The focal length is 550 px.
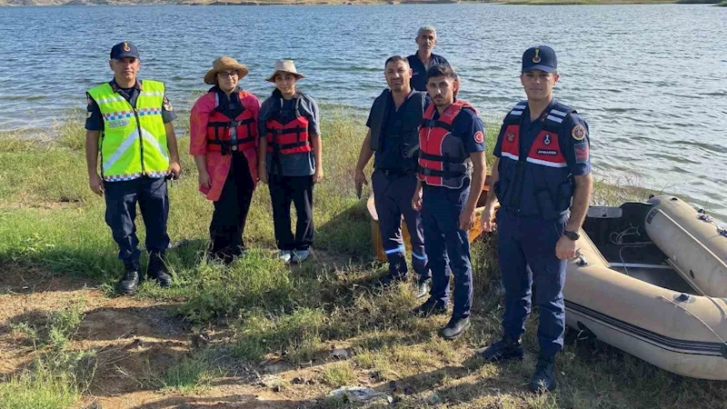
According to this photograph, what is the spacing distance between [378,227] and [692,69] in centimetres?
1782

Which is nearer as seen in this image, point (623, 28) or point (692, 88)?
point (692, 88)

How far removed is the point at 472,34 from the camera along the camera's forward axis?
31750 mm

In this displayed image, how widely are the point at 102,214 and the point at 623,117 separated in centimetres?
1098

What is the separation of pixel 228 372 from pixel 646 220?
413 cm

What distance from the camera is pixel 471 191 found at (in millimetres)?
3672

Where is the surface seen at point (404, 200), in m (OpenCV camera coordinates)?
(0.33, -0.03, 4.36)

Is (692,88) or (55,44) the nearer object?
(692,88)

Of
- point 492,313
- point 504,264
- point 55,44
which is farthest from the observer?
point 55,44

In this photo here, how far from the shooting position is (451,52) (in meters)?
23.0

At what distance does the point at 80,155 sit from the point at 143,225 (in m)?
4.06

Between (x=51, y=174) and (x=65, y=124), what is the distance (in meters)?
4.42

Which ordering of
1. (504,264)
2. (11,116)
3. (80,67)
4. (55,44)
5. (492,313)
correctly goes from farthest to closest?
(55,44) > (80,67) > (11,116) > (492,313) > (504,264)

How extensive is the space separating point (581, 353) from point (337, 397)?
191 cm

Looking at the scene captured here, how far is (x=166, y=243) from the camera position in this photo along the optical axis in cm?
480

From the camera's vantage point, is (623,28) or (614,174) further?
(623,28)

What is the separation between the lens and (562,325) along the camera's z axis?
3494 millimetres

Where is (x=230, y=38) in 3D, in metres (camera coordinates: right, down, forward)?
(-7.67, -9.56, 31.53)

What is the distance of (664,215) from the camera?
5.07m

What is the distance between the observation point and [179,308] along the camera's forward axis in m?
4.28

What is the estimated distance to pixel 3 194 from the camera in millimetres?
6828

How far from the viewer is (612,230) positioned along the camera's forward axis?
18.1ft

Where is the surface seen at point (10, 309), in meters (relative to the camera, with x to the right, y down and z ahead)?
(-2.72, 0.81, 4.22)
